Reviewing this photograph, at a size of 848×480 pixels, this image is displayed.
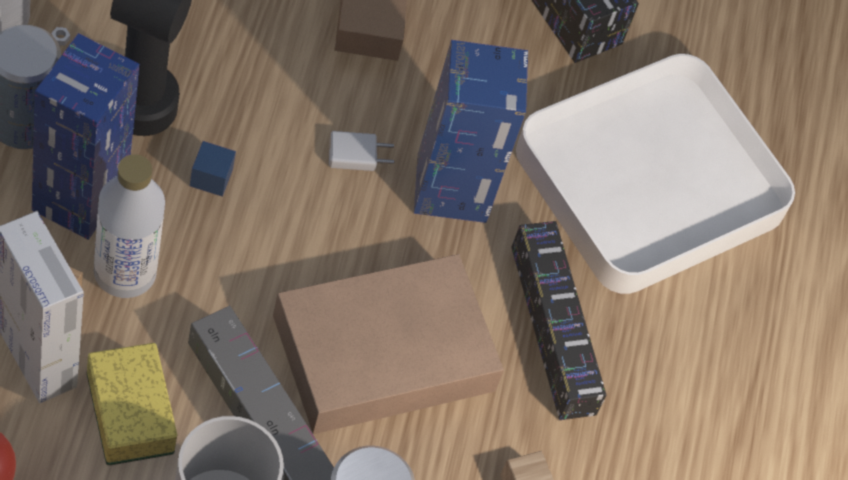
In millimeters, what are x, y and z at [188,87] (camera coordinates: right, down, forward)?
(-235, -152, 2277)

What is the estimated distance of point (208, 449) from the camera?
202.1 cm

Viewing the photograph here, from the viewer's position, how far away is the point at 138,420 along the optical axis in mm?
2038

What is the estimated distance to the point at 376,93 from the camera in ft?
7.578

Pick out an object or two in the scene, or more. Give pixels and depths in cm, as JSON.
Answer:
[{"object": "plug", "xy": [355, 151], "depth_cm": 225.1}, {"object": "sponge", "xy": [131, 404], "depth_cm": 204.5}]

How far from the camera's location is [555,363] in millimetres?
2142

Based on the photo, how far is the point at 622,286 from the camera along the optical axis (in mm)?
2224

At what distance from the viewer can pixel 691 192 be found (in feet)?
7.566

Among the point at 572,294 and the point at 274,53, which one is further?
the point at 274,53

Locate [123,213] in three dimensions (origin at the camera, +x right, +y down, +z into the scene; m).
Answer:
(-0.267, -0.024, 2.028)

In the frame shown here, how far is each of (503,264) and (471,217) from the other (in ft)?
0.187

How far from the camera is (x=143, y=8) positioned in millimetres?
2083

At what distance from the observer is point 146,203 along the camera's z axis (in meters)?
2.028

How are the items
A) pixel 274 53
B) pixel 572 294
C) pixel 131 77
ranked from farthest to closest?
pixel 274 53
pixel 572 294
pixel 131 77

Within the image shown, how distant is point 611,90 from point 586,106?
30 mm

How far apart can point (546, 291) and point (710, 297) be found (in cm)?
18.4

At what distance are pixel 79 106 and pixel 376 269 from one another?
14.09 inches

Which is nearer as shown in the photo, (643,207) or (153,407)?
(153,407)
